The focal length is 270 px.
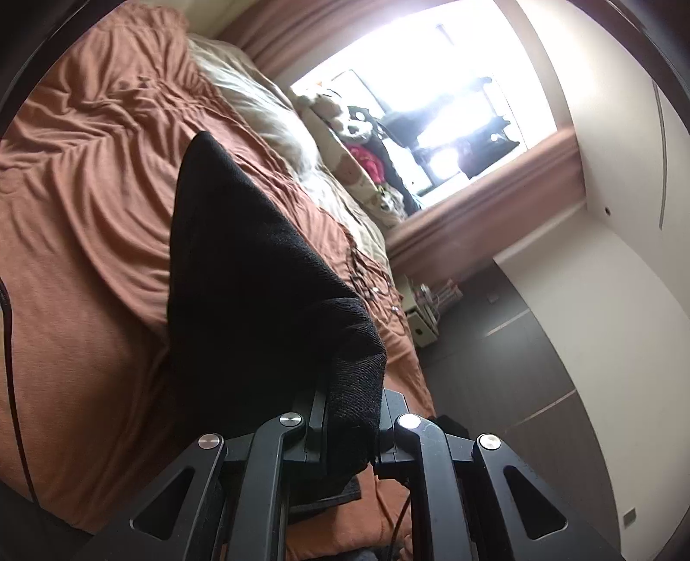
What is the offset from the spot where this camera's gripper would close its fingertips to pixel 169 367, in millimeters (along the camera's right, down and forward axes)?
(-207, 47, 122)

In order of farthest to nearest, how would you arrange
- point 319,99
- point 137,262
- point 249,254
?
point 319,99 → point 137,262 → point 249,254

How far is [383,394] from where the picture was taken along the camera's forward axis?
0.315ft

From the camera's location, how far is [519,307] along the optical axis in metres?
1.664

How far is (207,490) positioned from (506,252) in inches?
95.82

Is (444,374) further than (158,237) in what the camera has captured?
Yes

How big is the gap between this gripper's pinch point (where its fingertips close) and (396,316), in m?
0.944

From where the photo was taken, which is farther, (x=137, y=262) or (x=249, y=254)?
(x=137, y=262)

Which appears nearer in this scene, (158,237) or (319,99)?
(158,237)

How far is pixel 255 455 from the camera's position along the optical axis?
60mm

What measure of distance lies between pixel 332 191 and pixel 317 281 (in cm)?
129.2

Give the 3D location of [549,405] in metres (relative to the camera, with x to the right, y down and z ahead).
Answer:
(1.242, 0.661, 1.170)

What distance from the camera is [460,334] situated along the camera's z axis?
185.6 centimetres

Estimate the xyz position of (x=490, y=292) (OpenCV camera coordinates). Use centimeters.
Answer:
(114.6, -4.4, 189.0)

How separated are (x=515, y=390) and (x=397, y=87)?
8.024 feet

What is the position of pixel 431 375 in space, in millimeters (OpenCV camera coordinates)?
(624, 567, 1810)

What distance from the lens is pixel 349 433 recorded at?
7.7cm

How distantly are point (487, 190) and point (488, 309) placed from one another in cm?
88.1

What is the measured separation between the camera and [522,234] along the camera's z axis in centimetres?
179.4

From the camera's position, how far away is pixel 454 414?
5.059 ft

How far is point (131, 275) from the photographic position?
0.820 ft

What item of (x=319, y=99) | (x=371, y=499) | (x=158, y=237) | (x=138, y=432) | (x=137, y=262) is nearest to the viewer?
(x=138, y=432)

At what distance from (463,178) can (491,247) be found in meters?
0.691

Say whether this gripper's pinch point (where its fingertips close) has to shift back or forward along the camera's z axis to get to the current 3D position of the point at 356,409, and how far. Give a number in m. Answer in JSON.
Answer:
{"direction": "back", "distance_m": 0.049}

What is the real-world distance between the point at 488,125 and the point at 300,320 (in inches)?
94.27

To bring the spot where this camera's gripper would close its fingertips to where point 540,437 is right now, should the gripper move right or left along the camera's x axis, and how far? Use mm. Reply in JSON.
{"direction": "right", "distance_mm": 1151}

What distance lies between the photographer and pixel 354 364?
9.9 cm
